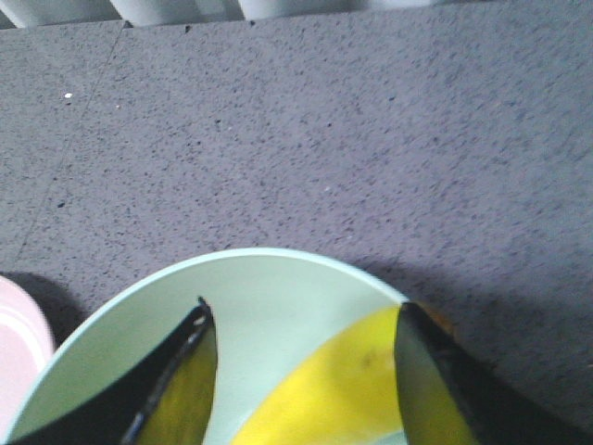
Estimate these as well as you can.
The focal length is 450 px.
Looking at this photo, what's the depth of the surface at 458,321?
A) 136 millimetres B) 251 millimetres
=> B
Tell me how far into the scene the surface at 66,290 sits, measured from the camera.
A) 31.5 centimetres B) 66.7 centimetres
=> A
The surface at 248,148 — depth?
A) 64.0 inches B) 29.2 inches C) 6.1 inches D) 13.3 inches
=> D
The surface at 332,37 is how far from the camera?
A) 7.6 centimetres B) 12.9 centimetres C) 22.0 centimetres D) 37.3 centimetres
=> D
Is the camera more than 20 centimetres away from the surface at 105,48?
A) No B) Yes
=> B
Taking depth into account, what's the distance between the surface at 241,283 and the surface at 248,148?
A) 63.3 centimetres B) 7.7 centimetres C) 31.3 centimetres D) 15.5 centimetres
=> D
